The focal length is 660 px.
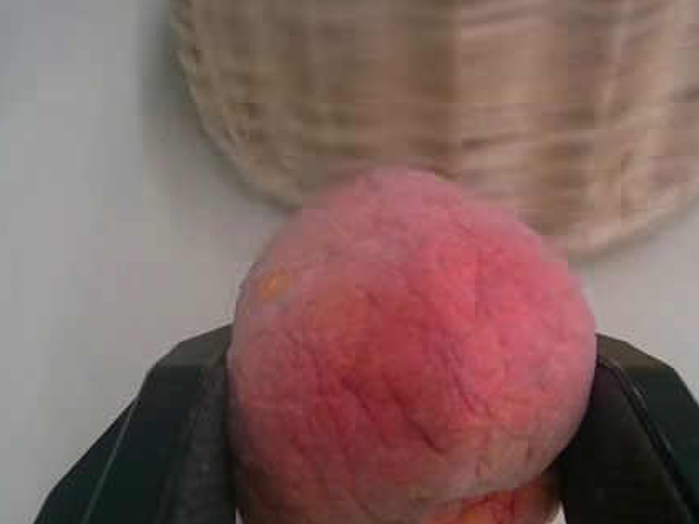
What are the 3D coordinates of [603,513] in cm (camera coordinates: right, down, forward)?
(2.9, 2.9, 7.4)

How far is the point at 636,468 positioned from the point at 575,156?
11.1cm

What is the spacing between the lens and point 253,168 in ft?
0.68

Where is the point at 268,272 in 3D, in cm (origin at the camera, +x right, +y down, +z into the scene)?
(-1.0, 0.1, 8.2)

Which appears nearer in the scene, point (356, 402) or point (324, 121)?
point (356, 402)

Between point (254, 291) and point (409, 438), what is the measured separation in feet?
0.09

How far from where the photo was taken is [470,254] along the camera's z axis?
0.239ft

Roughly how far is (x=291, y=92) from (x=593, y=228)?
0.292 feet

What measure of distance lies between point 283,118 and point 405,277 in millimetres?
123

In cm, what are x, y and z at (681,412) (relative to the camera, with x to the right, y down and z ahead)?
(3.5, 1.6, 6.9)

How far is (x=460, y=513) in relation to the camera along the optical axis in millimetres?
78

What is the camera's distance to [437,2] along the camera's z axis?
13.3 cm

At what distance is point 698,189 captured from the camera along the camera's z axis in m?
0.19

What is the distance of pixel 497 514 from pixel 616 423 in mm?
20

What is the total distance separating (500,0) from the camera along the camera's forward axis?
0.13m

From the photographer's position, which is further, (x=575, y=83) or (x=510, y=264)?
(x=575, y=83)

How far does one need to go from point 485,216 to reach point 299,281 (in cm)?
2.4

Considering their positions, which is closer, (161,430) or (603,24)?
(161,430)

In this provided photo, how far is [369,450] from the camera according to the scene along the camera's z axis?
6.7 centimetres

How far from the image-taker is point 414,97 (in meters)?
0.16

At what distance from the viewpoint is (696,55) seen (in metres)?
0.15
